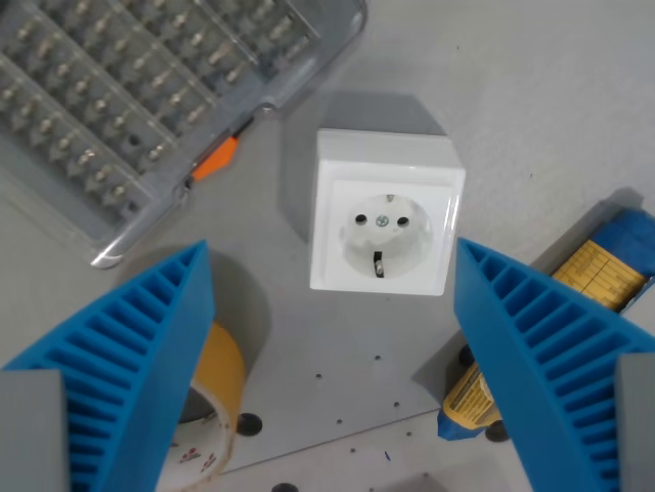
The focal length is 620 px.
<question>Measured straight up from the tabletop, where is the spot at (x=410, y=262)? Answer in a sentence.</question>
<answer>Its height is 5 cm.</answer>
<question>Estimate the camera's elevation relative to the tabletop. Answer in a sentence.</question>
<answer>The camera is at 29 cm.</answer>
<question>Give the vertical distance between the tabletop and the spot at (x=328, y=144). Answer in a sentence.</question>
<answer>It's 2 cm up.</answer>
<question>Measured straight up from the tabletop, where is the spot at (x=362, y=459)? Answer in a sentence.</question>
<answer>It's 0 cm up.</answer>
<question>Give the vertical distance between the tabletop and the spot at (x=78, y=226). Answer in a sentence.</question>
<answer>It's 2 cm up.</answer>
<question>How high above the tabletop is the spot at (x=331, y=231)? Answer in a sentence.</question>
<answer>Its height is 5 cm.</answer>
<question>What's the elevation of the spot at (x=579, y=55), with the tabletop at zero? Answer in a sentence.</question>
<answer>It's 0 cm up.</answer>
